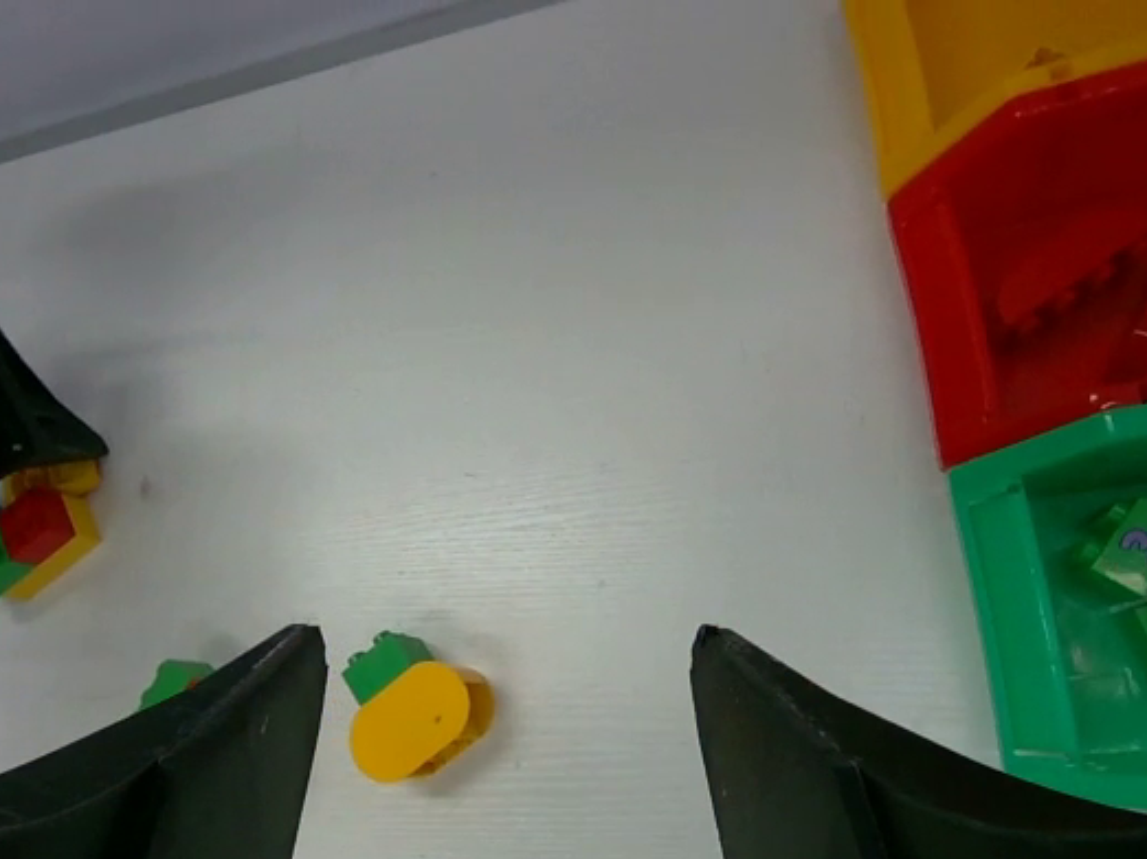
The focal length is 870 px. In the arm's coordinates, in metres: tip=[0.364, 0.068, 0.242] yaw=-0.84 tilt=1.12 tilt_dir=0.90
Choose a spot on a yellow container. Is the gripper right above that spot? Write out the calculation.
Yellow container: pixel (943, 64)
Where the gripper would land: (701, 699)
Error right in the image ≈ 0.124 m
Error up in the image ≈ 0.278 m
Image right, in the arm's axes = (cos(yaw), sin(yaw)) = (cos(-0.84), sin(-0.84)) = (0.667, -0.745)
Image up, in the arm's axes = (-sin(yaw), cos(yaw)) = (0.745, 0.667)
Move = error right × image right + error up × image up = 0.124 × (0.667, -0.745) + 0.278 × (0.745, 0.667) = (0.290, 0.093) m
Target = tip + move = (0.364, 0.068) + (0.290, 0.093) = (0.654, 0.161) m
Length of the move = √(0.290² + 0.093²) = 0.305 m
Lined up (within 0.02 m)? 0.305 ≥ 0.02, so no
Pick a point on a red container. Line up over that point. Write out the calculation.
Red container: pixel (1055, 240)
Where the gripper would land: (701, 699)
Error right in the image ≈ 0.150 m
Error up in the image ≈ 0.170 m
Image right, in the arm's axes = (cos(yaw), sin(yaw)) = (cos(-0.84), sin(-0.84)) = (0.667, -0.745)
Image up, in the arm's axes = (-sin(yaw), cos(yaw)) = (0.745, 0.667)
Move = error right × image right + error up × image up = 0.150 × (0.667, -0.745) + 0.170 × (0.745, 0.667) = (0.227, 0.002) m
Target = tip + move = (0.364, 0.068) + (0.227, 0.002) = (0.591, 0.070) m
Length of the move = √(0.227² + 0.002²) = 0.227 m
Lined up already (within 0.02 m)? 0.227 ≥ 0.02, so no
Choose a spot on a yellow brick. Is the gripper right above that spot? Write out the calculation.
Yellow brick: pixel (84, 539)
Where the gripper would land: (701, 699)
Error right in the image ≈ -0.341 m
Error up in the image ≈ 0.093 m
Image right, in the arm's axes = (cos(yaw), sin(yaw)) = (cos(-0.84), sin(-0.84)) = (0.667, -0.745)
Image up, in the arm's axes = (-sin(yaw), cos(yaw)) = (0.745, 0.667)
Move = error right × image right + error up × image up = -0.341 × (0.667, -0.745) + 0.093 × (0.745, 0.667) = (-0.158, 0.316) m
Target = tip + move = (0.364, 0.068) + (-0.158, 0.316) = (0.206, 0.384) m
Length of the move = √((-0.158)² + 0.316²) = 0.353 m
Lined up (within 0.02 m)? 0.353 ≥ 0.02, so no
